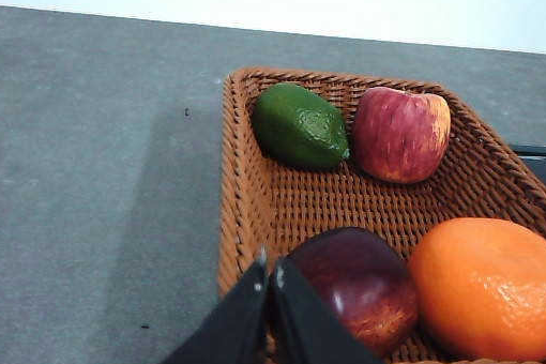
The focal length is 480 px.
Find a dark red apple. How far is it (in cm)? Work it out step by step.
Pixel: (354, 272)
Endpoints: (322, 233), (408, 333)
Span in the image = sqrt((408 - 322)**2 + (333 - 233)**2) = 132 px
Physical span ~ 5.6 cm
Depth = focal length * physical span / span in the image = 480 * 5.6 / 132 = 20.4 cm
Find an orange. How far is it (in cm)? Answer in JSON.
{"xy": [498, 290], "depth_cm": 21.2}
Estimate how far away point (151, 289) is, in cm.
27.5
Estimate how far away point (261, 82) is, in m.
0.40
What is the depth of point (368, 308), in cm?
19.9
